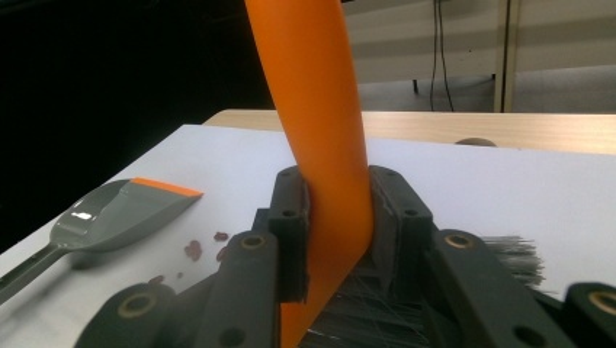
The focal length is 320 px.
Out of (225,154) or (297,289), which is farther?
(225,154)

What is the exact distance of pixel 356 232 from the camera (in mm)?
89

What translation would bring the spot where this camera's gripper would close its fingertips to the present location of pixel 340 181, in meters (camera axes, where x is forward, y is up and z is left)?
(-0.030, 0.006, 0.000)

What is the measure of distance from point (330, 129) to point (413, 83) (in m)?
2.04

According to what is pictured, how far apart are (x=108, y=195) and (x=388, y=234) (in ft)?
1.71

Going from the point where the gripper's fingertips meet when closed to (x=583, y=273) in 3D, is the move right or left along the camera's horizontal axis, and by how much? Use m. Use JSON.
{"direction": "right", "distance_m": 0.173}

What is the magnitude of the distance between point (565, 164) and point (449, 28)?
3.801ft

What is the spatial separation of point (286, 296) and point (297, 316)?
17 mm

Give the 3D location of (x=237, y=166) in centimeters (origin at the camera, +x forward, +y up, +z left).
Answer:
(45.7, 1.2, 10.0)

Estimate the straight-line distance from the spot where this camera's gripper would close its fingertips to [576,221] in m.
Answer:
0.23

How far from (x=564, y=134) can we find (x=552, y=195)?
0.403ft

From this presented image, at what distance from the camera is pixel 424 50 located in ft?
4.33

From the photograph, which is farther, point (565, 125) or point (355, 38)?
point (355, 38)

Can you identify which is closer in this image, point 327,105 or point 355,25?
point 327,105

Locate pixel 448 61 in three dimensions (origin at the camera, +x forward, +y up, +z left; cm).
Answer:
(131.8, 47.5, -59.5)

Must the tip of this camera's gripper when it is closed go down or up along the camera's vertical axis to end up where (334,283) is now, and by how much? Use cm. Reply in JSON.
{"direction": "down", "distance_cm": 2.2}

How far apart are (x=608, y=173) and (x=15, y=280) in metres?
0.58

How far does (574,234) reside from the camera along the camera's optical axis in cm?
22.9

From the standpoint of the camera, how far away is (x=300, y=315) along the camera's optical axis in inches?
3.47

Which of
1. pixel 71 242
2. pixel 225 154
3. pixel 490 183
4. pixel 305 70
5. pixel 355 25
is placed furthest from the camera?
pixel 355 25

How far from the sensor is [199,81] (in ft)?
3.59

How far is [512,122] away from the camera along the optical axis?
0.38 metres

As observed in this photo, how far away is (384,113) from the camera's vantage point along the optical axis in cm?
49.0

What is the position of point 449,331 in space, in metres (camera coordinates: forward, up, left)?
(0.061, -0.031, -0.028)

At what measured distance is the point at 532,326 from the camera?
0.05 metres

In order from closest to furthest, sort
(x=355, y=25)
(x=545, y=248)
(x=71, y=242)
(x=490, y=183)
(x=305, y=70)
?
(x=305, y=70)
(x=545, y=248)
(x=490, y=183)
(x=71, y=242)
(x=355, y=25)

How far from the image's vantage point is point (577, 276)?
206 millimetres
